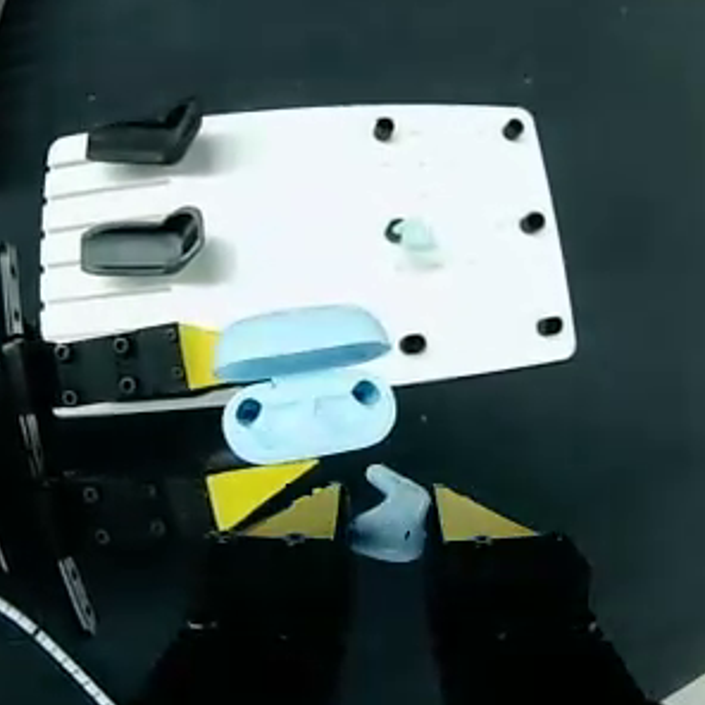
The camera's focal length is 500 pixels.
The real width of the case located at (306, 384) is roughly 41 millimetres.
Of the board located at (313, 191) and the case located at (306, 384), the more distant from the viewpoint is the board.
A straight line from the case located at (306, 384) to the board located at (313, 191) would be 151 millimetres long.
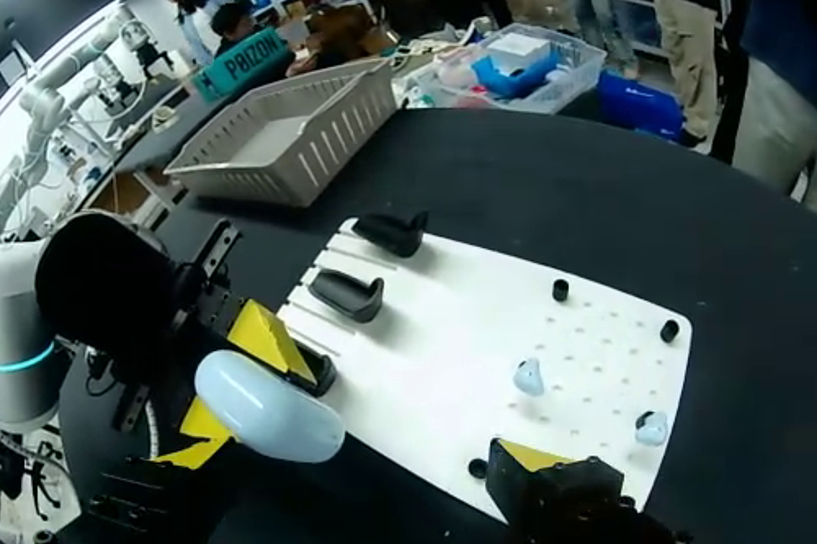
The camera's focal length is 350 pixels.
The real width of the black stands located at (348, 293) is roughly 29 millimetres.
